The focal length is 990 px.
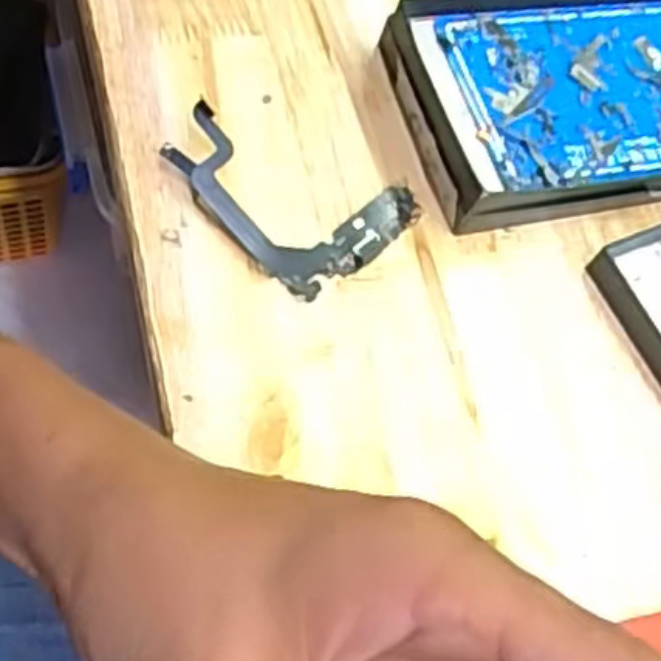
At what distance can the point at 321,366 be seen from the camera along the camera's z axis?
361 mm

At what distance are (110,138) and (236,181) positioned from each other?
0.054 metres

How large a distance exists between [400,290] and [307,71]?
10.6 cm

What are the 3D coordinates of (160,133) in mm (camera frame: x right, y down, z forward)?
(-68, -79, 388)

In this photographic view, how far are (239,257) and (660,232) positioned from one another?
166mm

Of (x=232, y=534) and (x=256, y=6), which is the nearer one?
(x=232, y=534)

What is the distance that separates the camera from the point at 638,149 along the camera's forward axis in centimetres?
41.1

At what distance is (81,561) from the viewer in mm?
206

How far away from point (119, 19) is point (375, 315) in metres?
0.167

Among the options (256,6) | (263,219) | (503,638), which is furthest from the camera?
(256,6)

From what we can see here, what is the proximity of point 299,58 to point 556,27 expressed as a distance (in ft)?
0.366

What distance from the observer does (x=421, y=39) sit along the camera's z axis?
1.352 feet

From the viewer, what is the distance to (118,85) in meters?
0.395

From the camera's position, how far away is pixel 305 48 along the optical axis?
41.8 cm

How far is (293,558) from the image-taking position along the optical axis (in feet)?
0.644

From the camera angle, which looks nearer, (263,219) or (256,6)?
(263,219)

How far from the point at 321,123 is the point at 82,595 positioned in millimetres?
251

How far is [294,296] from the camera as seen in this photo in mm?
371

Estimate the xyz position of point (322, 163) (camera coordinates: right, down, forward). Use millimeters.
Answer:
(-4, -68, 398)

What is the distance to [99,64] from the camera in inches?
15.66

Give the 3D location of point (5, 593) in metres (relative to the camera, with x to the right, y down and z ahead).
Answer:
(-0.133, 0.107, 0.398)

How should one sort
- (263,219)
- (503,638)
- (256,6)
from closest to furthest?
(503,638)
(263,219)
(256,6)
